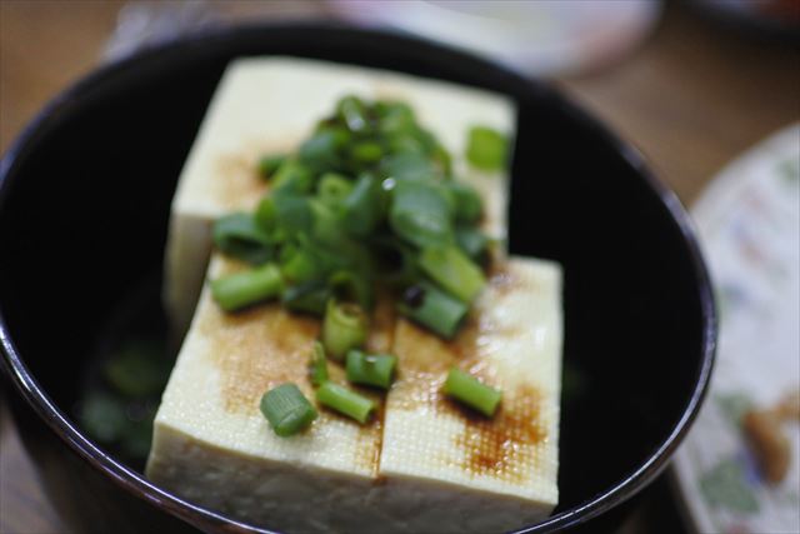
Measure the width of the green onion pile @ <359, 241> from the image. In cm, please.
3.6

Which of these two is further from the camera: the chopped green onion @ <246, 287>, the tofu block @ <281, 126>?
tofu block

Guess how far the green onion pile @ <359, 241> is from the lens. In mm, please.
204

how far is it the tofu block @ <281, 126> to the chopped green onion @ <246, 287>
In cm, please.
4.0

